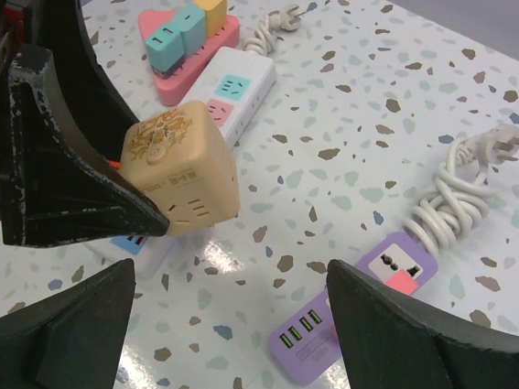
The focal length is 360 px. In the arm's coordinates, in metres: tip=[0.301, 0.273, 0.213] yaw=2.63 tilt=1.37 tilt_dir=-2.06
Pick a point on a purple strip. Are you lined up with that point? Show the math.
Purple strip: pixel (327, 334)
Going straight down, the gripper lands at: (260, 348)
Offset right in the picture ~ 0.056 m
Offset up in the picture ~ 0.004 m
Picture right, in the arm's axes = (cos(yaw), sin(yaw)) = (cos(2.63), sin(2.63)) = (-0.872, 0.490)
Picture up, in the arm's axes = (-sin(yaw), cos(yaw)) = (-0.490, -0.872)
Move = offset right * picture right + offset up * picture up = 0.056 * (-0.872, 0.490) + 0.004 * (-0.490, -0.872) = (-0.051, 0.024) m
Goal = tip + move = (0.301, 0.273) + (-0.051, 0.024) = (0.250, 0.297) m
Distance to move = sqrt((-0.051)**2 + 0.024**2) = 0.056 m
Lined up (within 0.02 m)? 0.056 >= 0.02, so no
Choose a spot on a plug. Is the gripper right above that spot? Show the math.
Plug: pixel (185, 165)
Going straight down, the gripper lands at: (260, 348)
Offset right in the picture ~ -0.026 m
Offset up in the picture ~ 0.062 m
Picture right, in the arm's axes = (cos(yaw), sin(yaw)) = (cos(2.63), sin(2.63)) = (-0.872, 0.490)
Picture up, in the arm's axes = (-sin(yaw), cos(yaw)) = (-0.490, -0.872)
Move = offset right * picture right + offset up * picture up = -0.026 * (-0.872, 0.490) + 0.062 * (-0.490, -0.872) = (-0.008, -0.067) m
Goal = tip + move = (0.301, 0.273) + (-0.008, -0.067) = (0.293, 0.206) m
Distance to move = sqrt((-0.008)**2 + (-0.067)**2) = 0.067 m
Lined up (within 0.02 m)? 0.067 >= 0.02, so no
